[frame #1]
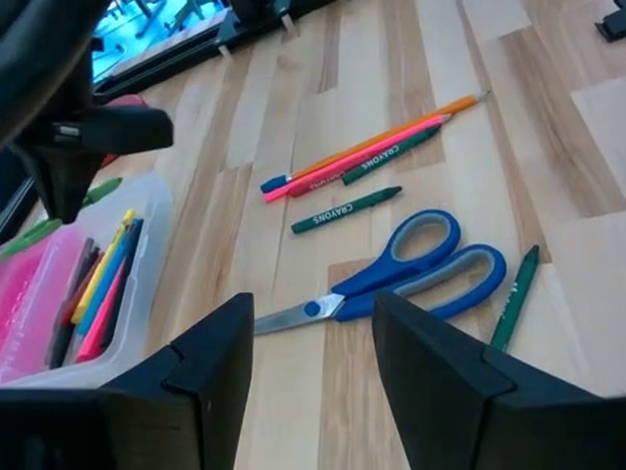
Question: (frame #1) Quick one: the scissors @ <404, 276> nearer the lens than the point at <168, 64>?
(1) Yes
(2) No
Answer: 1

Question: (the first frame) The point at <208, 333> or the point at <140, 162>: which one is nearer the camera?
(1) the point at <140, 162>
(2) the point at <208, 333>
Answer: 2

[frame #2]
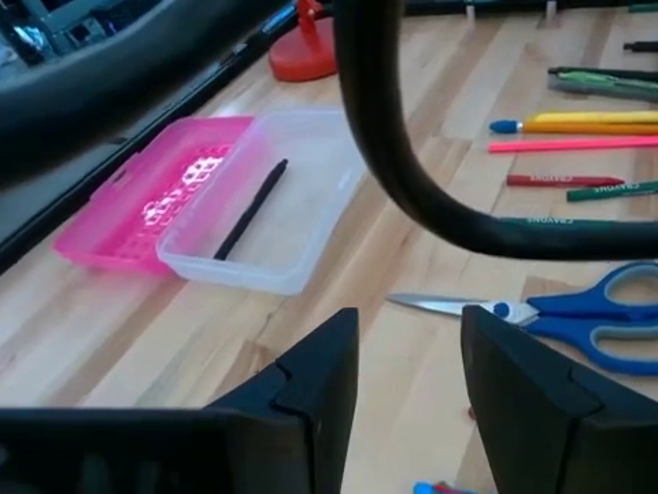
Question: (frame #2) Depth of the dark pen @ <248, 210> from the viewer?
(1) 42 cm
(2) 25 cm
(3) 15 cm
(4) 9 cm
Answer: 1

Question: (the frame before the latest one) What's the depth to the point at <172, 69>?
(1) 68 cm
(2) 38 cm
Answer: 1

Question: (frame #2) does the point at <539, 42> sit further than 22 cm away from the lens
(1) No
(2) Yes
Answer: 2

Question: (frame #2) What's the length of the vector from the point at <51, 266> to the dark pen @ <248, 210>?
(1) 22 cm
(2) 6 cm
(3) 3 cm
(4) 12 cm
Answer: 1

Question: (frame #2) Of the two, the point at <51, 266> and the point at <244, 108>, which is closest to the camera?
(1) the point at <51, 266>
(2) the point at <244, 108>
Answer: 1

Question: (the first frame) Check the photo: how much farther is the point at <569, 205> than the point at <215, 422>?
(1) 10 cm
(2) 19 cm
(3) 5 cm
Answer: 2

